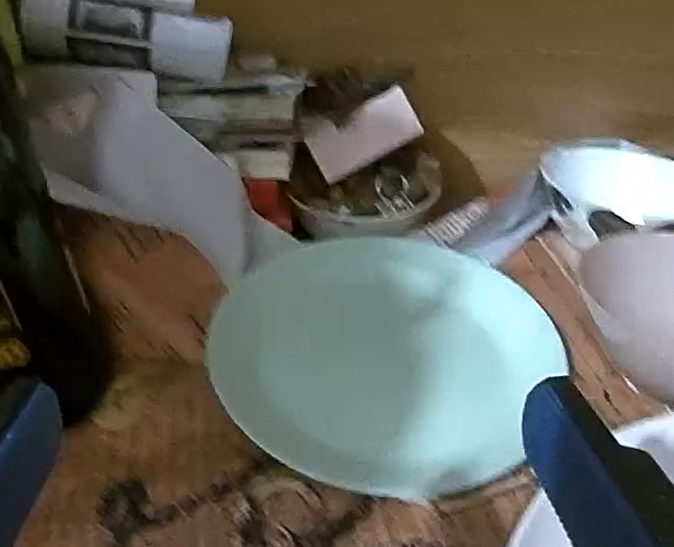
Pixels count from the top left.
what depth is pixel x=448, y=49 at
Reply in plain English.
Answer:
The camera is separated from pixel x=448, y=49 by 43.7 cm.
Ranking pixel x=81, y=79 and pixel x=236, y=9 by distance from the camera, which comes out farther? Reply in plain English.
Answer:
Comparing pixel x=236, y=9 and pixel x=81, y=79, the more distant object is pixel x=236, y=9.
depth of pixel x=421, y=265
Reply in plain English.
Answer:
The depth of pixel x=421, y=265 is 38.5 cm.
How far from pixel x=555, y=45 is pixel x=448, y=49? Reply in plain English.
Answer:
Measured in 3D, the distance from pixel x=448, y=49 to pixel x=555, y=45 is 8.8 cm.
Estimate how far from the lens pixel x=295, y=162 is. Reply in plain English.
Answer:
Pixel x=295, y=162 is at a depth of 40.7 cm.
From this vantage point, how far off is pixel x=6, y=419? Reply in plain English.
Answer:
The distance between the lens and pixel x=6, y=419 is 8.9 cm.
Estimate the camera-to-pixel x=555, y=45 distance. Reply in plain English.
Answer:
The estimated depth of pixel x=555, y=45 from the camera is 44.2 cm.
